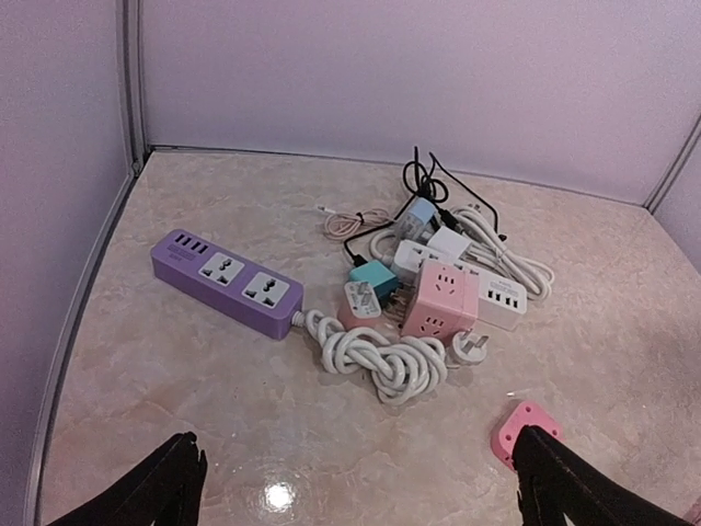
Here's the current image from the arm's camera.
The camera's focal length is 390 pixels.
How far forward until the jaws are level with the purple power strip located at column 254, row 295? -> Approximately 22.9 cm
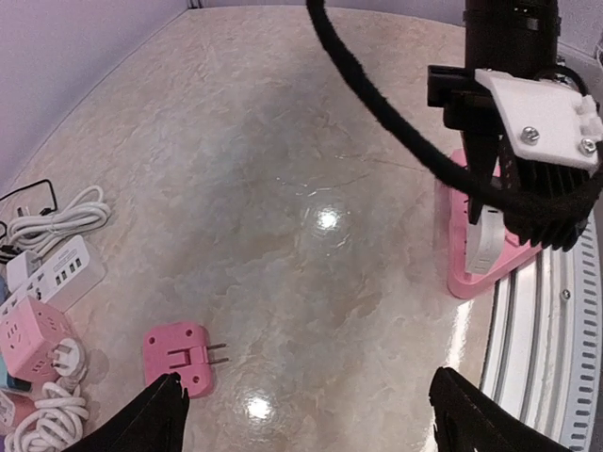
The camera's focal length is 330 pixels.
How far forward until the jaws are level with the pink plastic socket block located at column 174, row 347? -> Approximately 11.7 cm
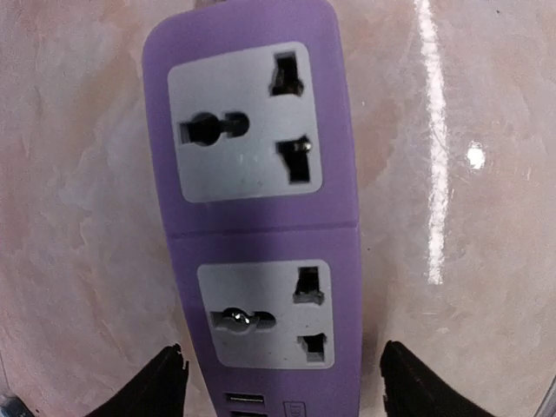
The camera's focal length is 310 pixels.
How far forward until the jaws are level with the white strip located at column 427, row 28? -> Approximately 3.4 cm
